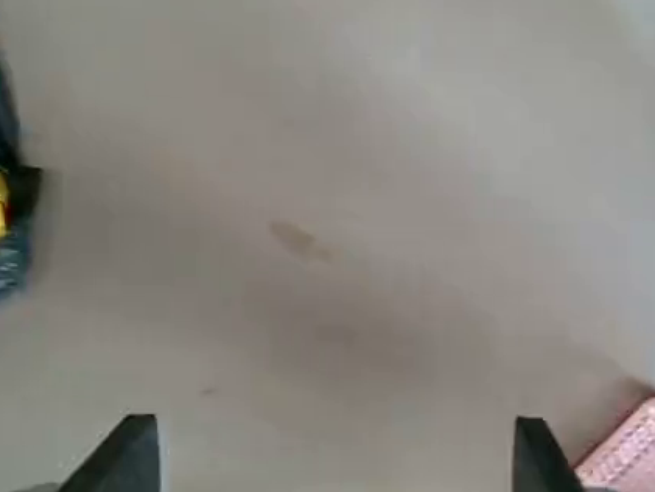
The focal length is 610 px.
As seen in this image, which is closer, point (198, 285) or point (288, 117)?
point (288, 117)

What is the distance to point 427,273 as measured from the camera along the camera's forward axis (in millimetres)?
668

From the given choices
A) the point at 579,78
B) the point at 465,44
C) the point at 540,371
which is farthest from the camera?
the point at 540,371

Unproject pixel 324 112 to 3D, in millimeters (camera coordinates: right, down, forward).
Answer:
(-2, -121, 549)

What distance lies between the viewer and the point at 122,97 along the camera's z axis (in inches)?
19.84

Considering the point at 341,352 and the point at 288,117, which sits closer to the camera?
the point at 288,117

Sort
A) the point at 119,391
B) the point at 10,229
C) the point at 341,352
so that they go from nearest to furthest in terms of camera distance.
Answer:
the point at 10,229, the point at 119,391, the point at 341,352

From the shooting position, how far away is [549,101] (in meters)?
0.598

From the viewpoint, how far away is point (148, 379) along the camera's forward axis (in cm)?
64.8

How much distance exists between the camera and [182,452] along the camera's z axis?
71.0 centimetres

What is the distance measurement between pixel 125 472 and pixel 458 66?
0.508 m

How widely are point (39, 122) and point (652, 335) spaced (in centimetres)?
79.5

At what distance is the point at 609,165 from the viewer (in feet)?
2.154

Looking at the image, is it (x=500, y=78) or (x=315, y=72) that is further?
(x=500, y=78)

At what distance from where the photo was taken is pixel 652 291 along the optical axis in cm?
77.6

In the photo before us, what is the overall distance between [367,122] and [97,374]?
371 millimetres

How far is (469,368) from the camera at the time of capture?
2.489ft

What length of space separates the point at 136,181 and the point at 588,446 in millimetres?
772

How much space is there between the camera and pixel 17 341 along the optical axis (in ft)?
1.940

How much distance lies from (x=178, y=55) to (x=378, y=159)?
206mm

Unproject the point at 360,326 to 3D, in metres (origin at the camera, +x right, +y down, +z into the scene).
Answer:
(0.038, 0.090, 0.681)

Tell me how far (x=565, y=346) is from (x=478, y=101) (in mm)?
382

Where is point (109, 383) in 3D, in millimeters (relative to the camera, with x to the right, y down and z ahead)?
(-222, 141, 639)
